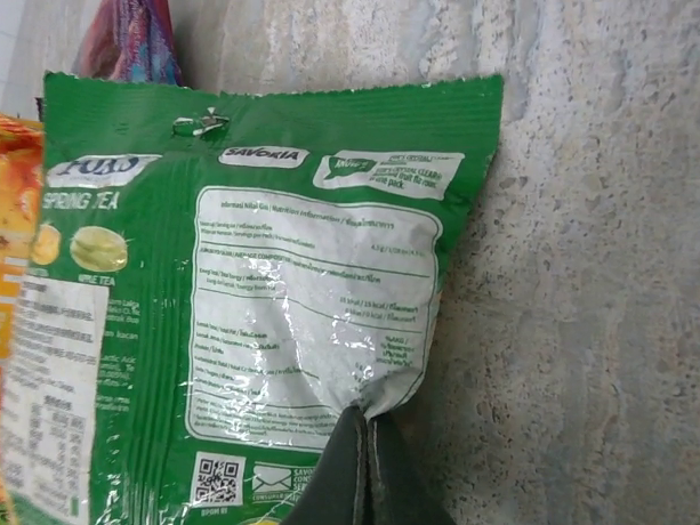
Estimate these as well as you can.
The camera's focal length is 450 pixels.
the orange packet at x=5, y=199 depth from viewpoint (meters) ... 0.146
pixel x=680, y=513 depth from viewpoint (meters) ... 0.065
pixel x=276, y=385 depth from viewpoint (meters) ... 0.096
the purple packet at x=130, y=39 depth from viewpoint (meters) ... 0.174
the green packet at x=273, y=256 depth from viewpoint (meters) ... 0.096
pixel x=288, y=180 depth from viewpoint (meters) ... 0.098
